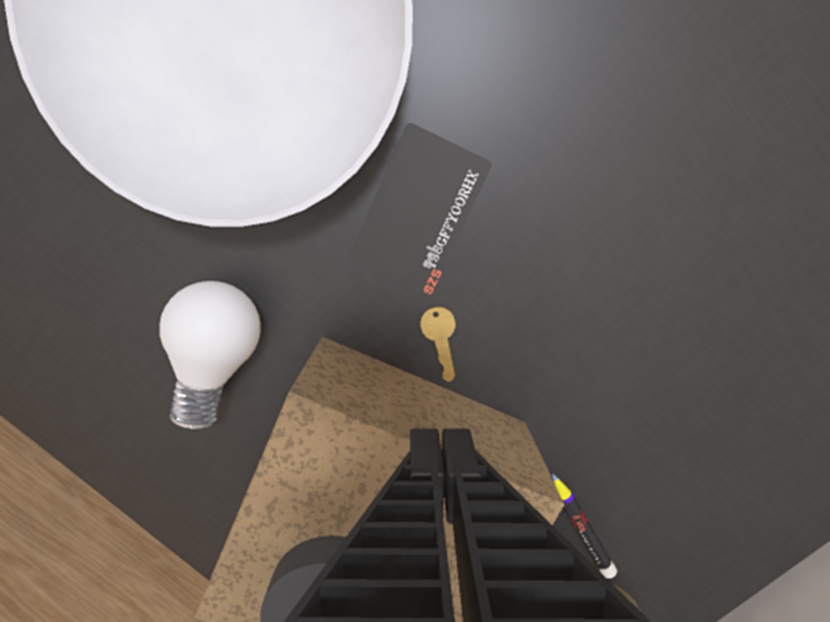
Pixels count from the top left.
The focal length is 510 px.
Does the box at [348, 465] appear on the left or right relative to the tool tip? Left
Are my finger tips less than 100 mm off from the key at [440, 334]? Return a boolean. False
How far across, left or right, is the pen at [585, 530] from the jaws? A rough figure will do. Right by 106 mm
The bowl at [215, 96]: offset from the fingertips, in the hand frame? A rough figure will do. Left by 115 mm, up by 128 mm, forward by 157 mm
